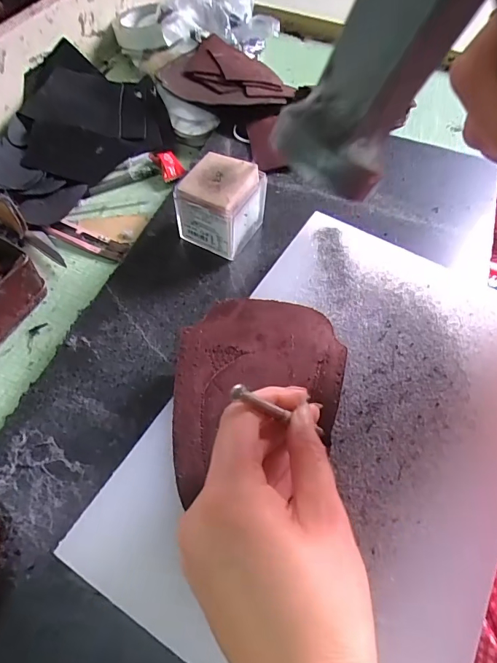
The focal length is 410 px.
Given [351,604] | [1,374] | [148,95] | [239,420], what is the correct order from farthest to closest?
[148,95] → [1,374] → [239,420] → [351,604]

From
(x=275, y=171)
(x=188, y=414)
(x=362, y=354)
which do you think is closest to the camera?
(x=188, y=414)

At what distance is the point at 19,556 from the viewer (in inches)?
9.19

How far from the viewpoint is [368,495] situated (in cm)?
23.1

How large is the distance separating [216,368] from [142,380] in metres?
0.063

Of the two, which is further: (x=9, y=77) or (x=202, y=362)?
(x=9, y=77)

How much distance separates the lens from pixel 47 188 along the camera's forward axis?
1.321 ft

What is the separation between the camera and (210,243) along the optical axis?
1.147ft

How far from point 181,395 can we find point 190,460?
0.130 feet

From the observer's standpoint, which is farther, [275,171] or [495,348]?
[275,171]

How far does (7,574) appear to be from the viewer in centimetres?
22.9

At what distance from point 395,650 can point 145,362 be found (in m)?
0.220

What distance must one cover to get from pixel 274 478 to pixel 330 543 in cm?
6.2

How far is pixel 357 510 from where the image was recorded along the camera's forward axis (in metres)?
0.227

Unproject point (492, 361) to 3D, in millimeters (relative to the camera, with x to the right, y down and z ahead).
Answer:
(166, 20, 282)

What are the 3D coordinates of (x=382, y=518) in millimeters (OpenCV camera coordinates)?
(73, 102, 225)

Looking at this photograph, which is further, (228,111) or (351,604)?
(228,111)

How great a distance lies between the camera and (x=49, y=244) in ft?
1.250

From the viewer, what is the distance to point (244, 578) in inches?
5.79

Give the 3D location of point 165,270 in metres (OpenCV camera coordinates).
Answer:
(-0.069, -0.051, 0.345)

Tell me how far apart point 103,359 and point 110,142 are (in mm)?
269

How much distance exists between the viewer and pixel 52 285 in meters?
0.363

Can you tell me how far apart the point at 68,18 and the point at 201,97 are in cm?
18.5
